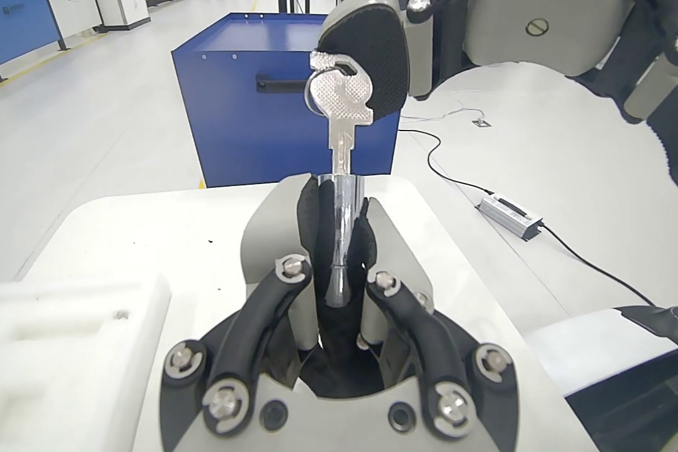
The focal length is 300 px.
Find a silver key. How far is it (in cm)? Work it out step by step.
Position in the image: (341, 95)
Endpoints: (339, 55), (342, 174)
Size in pixels = sqrt((342 - 339)^2 + (174 - 55)^2) = 119 px
Real size ≈ 5.0 cm
Depth = focal length * real size / size in pixels = 300 * 5.0 / 119 = 12.6 cm
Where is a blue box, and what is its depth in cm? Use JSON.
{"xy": [241, 72], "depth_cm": 51.2}
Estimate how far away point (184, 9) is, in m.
5.568
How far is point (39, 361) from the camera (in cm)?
25.9
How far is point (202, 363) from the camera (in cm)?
6.9
